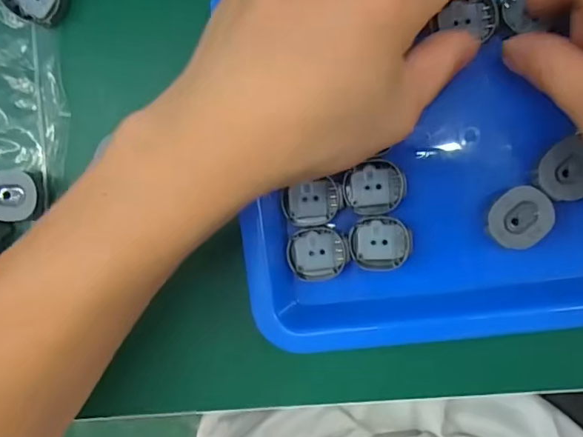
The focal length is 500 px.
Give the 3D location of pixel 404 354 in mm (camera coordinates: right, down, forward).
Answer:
(66, 79, 287)

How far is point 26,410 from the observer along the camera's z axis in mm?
194

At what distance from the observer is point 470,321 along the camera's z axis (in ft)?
0.757

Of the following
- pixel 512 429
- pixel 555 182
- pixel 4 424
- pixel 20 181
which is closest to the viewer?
pixel 4 424

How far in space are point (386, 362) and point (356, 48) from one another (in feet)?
0.642

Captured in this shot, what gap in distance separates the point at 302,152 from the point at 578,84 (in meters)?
0.107

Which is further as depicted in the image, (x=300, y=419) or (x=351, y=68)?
(x=300, y=419)

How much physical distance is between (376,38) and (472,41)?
0.071m

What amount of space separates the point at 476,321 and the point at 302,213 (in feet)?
0.316

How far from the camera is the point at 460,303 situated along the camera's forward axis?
0.233 metres

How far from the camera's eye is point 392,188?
231 mm

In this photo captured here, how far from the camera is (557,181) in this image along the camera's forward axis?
0.212 meters

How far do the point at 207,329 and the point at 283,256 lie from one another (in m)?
0.065

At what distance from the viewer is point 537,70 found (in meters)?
0.194

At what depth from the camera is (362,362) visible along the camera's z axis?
28.7 cm

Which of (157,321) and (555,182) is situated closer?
(555,182)

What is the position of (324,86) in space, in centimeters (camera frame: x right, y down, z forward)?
(1.0, -4.0, 15.1)

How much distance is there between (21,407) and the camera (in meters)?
0.192

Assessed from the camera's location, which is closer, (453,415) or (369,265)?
(369,265)

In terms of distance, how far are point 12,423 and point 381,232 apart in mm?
167

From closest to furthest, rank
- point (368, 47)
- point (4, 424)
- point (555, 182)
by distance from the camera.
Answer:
point (368, 47), point (4, 424), point (555, 182)

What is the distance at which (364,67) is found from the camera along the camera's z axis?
152 mm

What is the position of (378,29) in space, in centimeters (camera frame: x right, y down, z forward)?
(2.6, -5.7, 14.9)
